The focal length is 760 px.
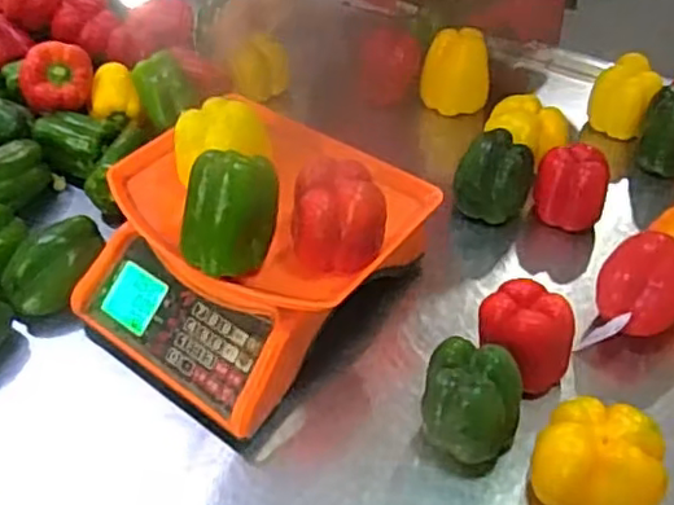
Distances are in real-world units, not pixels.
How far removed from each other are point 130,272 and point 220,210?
0.585 feet

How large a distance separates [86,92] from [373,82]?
39.8cm

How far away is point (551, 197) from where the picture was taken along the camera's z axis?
0.88 meters

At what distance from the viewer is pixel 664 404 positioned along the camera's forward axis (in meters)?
0.74

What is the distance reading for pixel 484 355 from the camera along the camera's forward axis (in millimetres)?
654

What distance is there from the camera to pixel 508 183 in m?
0.86

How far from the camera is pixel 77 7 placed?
106.3cm

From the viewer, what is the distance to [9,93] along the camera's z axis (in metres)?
1.04

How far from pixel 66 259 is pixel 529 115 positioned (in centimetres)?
56.8

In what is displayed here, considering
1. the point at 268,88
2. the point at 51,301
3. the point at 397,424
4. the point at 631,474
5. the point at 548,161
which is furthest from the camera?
the point at 268,88

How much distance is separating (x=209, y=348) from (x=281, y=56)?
1.678 feet

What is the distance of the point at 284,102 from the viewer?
1163 millimetres

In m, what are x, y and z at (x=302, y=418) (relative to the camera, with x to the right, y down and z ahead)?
(-0.032, 0.154, 0.724)

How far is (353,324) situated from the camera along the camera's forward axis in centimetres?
81.2

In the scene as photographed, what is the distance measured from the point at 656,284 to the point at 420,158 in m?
0.42

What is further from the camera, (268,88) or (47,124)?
(268,88)

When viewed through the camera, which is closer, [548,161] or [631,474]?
[631,474]

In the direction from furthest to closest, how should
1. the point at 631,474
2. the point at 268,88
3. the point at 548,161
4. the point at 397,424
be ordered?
the point at 268,88 > the point at 548,161 > the point at 397,424 > the point at 631,474

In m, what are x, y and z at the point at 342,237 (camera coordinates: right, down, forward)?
(0.005, -0.013, 0.640)

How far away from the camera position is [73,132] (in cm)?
92.3

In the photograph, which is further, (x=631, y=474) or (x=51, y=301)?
(x=51, y=301)

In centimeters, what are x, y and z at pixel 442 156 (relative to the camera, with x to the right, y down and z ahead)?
(15.0, -13.8, 108.3)

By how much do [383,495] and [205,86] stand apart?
652 millimetres
